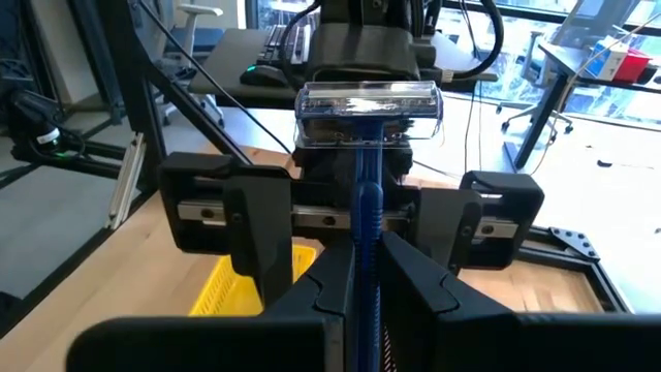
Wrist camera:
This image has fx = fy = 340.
distance from the blue-handled razor at (360, 155) to the surface at (209, 42):
8.7 ft
the blue-handled razor at (360, 155) depth from viewpoint:
0.3 ft
the surface at (604, 221) or the surface at (352, 111) in front:
the surface at (352, 111)
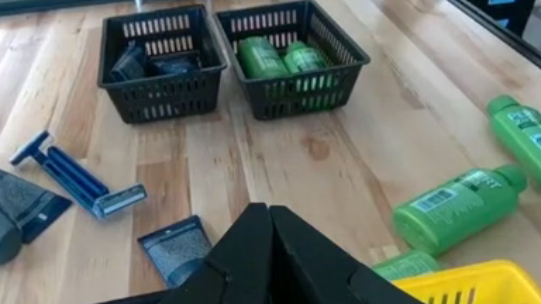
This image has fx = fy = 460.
distance from the blue razor at (75, 179) to the surface at (509, 234):
1.0 ft
the black basket at (293, 58) depth from viewpoint:
1.5 ft
the blue razor at (75, 179) or the dark packet at (175, 247) in front:
the dark packet
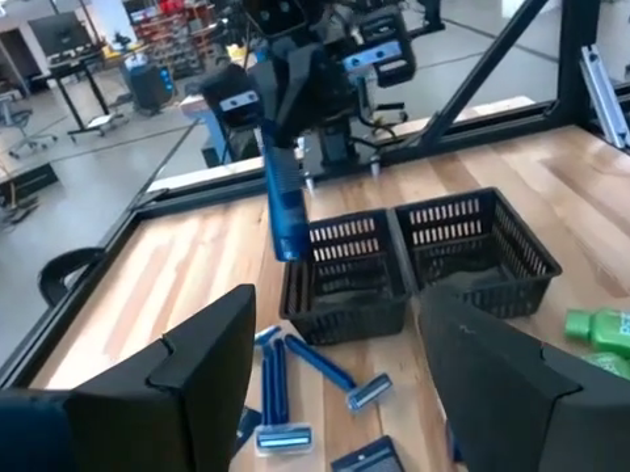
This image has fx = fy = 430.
distance from the surface at (486, 416) to the blue tube at (282, 197):
0.8 ft
the surface at (579, 359) depth from viewpoint:
0.2 ft
the surface at (486, 416) or the blue tube at (282, 197) in front:
the surface at (486, 416)
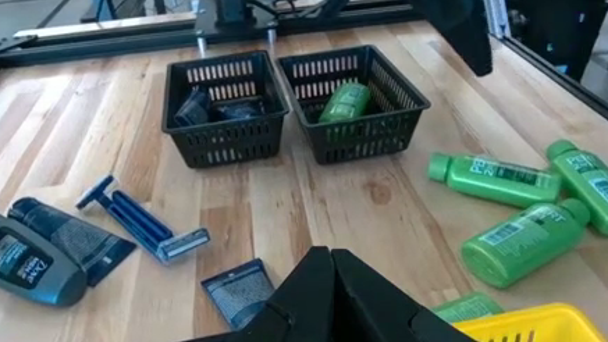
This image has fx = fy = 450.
distance from the dark packet at (237, 289) to the blue razor at (139, 220):
0.4 ft
the blue razor at (139, 220) depth from viewpoint:
1.2 ft
the green bottle at (344, 100) or the dark packet at (237, 289) in front:
the dark packet
